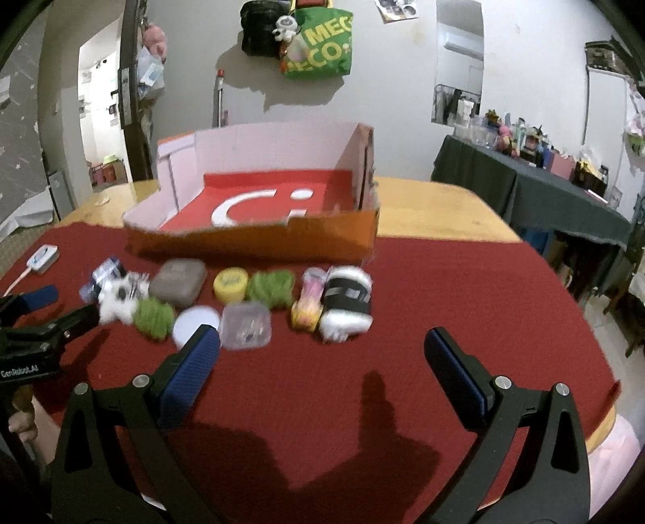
Operator: From the camera, how far is the surface at (419,404) in cm? No need to be exact.
Robot: 11
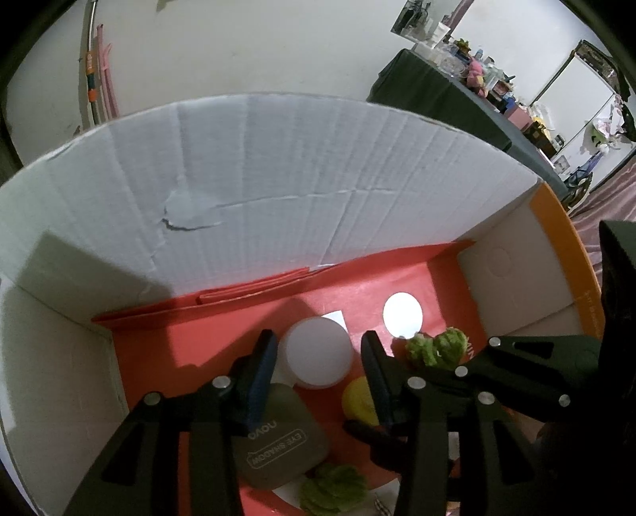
Operator: From the camera, how far is the surface at (165,263) in cm? No need to be exact.
Robot: 7
